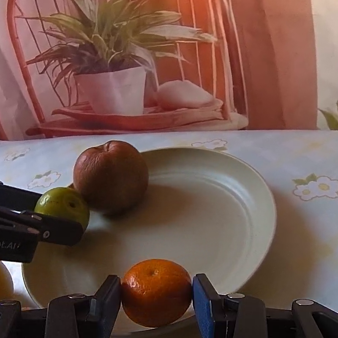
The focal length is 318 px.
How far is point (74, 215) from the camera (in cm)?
24.6
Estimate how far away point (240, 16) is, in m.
0.359
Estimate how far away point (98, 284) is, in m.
0.224
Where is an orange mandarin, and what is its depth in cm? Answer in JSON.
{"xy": [156, 291], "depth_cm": 13.4}
